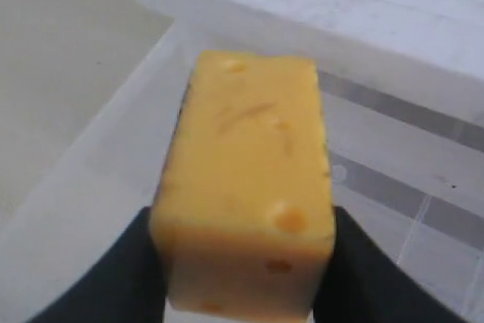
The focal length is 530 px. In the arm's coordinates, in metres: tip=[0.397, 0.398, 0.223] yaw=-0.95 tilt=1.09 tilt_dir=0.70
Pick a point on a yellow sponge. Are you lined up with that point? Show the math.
Yellow sponge: pixel (245, 180)
Going straight down, the gripper lands at: (242, 244)
Error right in the image ≈ 0.004 m
Error up in the image ≈ -0.001 m
Image right, in the arm's axes = (cos(yaw), sin(yaw)) = (cos(-0.95), sin(-0.95)) = (0.582, -0.813)
Image up, in the arm's axes = (-sin(yaw), cos(yaw)) = (0.813, 0.582)
Move = error right × image right + error up × image up = 0.004 × (0.582, -0.813) + (-0.001) × (0.813, 0.582) = (0.002, -0.004) m
New position = tip + move = (0.397, 0.398) + (0.002, -0.004) = (0.399, 0.394) m
Distance to move = √(0.002² + (-0.004)²) = 0.004 m
Lined up (within 0.02 m)? 0.004 < 0.02, so yes
